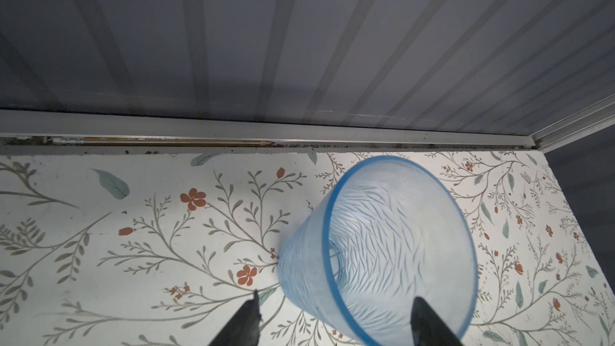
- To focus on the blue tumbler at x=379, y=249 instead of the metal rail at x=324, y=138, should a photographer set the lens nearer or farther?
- Nearer.
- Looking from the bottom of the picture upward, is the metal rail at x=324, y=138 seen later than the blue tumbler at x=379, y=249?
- Yes.
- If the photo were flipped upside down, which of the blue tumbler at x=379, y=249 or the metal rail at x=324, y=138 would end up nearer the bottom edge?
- The metal rail.
